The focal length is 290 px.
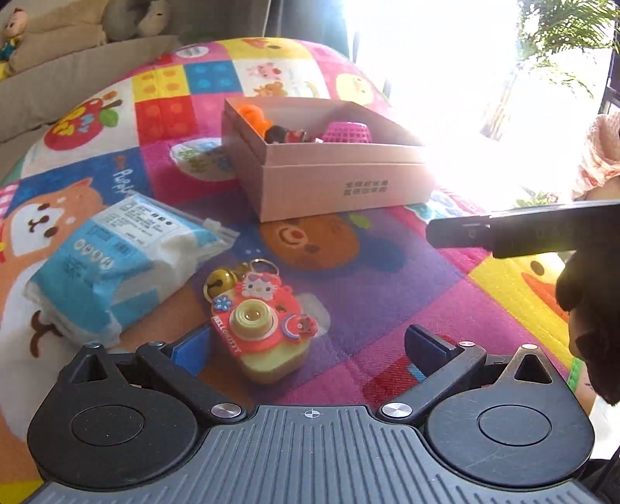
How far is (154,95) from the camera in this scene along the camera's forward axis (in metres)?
0.376

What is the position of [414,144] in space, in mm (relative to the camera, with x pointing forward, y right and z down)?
(311, 124, -132)

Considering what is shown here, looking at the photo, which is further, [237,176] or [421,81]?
[421,81]

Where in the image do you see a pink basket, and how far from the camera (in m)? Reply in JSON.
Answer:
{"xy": [346, 131], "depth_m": 0.316}

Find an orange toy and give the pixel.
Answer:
(252,114)

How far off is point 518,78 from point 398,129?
67.22 inches

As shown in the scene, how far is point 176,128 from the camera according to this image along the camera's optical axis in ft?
1.261

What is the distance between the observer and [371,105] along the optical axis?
627 millimetres

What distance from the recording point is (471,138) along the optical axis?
151.7cm

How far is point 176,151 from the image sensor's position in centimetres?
34.1

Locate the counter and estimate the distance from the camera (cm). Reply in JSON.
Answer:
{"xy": [387, 279], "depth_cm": 21.1}

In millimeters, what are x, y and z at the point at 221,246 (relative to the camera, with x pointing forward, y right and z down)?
(183, -58, -6)

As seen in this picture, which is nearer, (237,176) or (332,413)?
(332,413)

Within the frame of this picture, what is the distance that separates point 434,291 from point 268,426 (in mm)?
185

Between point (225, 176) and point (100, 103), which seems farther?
point (100, 103)

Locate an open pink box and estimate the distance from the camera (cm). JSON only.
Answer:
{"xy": [333, 186], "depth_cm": 24.3}

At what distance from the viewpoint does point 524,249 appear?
4.15 inches

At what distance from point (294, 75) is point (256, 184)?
43.5cm

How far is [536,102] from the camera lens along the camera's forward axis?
1.247m

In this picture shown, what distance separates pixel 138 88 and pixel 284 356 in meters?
0.495

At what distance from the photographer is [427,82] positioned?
2145mm
